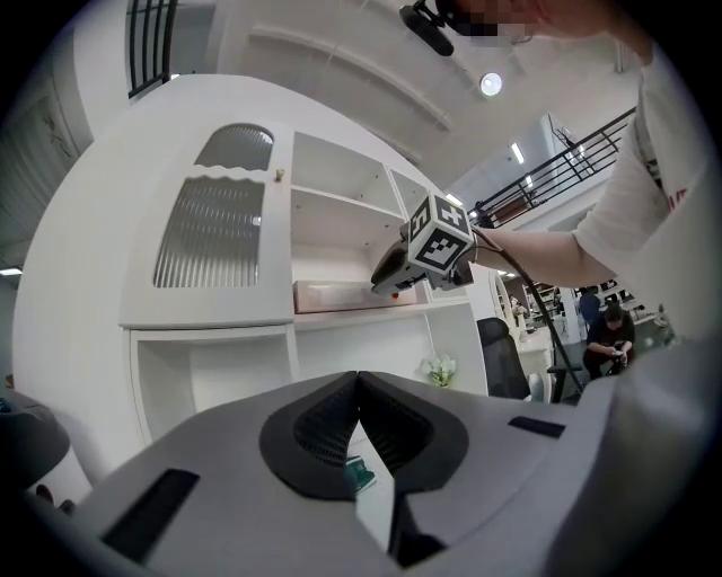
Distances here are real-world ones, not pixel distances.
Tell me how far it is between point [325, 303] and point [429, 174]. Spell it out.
Five hundred fifty-two centimetres.
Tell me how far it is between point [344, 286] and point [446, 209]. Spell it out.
Twenty-two centimetres.
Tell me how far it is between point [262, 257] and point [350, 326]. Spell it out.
Thirty-eight centimetres.
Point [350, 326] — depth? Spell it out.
Fifty-seven centimetres.
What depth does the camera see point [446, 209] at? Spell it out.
Nineteen centimetres.
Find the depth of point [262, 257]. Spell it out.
Twenty-six centimetres.
